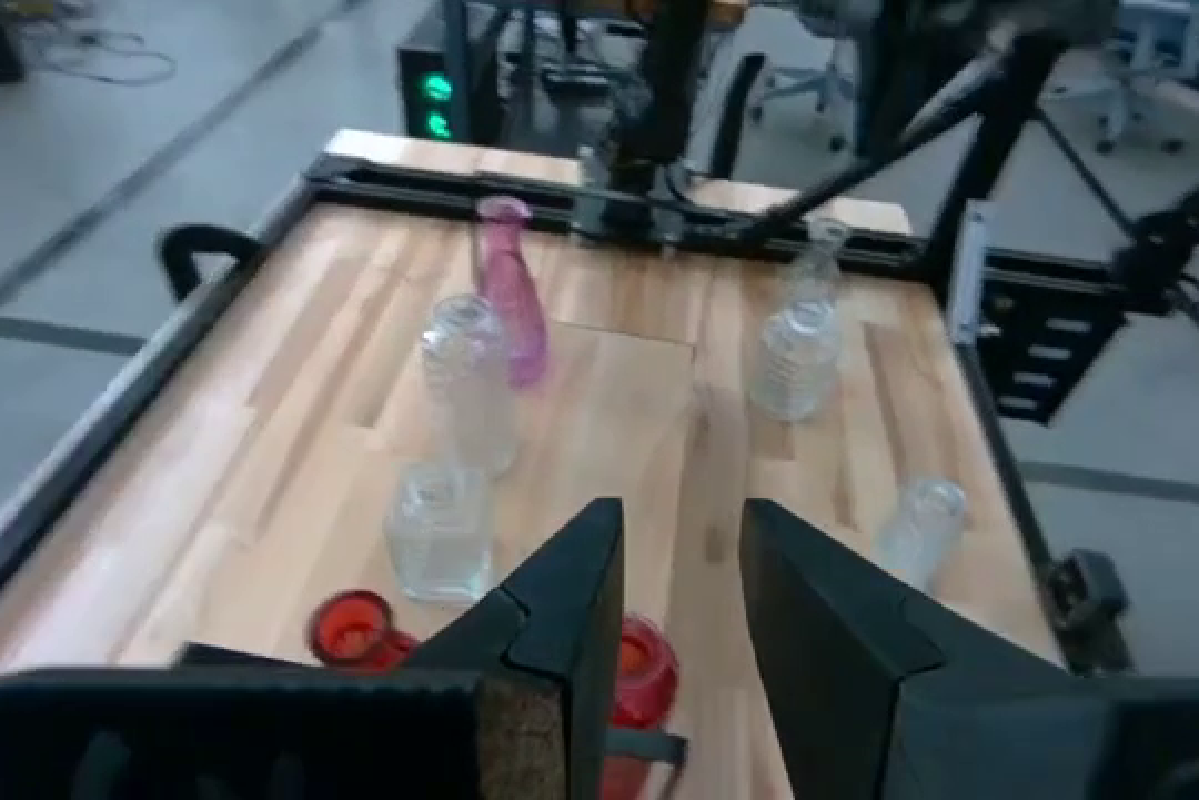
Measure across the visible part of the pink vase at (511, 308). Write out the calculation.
True size ≈ 15.4 cm
Edges: (495, 195), (523, 384)
Apparent size = sqrt((523 - 495)^2 + (384 - 195)^2) = 191 px
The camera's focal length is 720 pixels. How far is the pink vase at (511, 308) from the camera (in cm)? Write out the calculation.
Depth = focal length * true size / apparent size = 720 * 15.4 / 191 = 58.1 cm
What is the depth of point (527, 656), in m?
0.060
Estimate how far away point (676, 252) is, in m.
0.837
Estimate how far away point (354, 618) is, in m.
0.316
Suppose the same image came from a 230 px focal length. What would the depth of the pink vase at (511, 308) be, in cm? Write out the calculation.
Depth = focal length * true size / apparent size = 230 * 15.4 / 191 = 18.5 cm
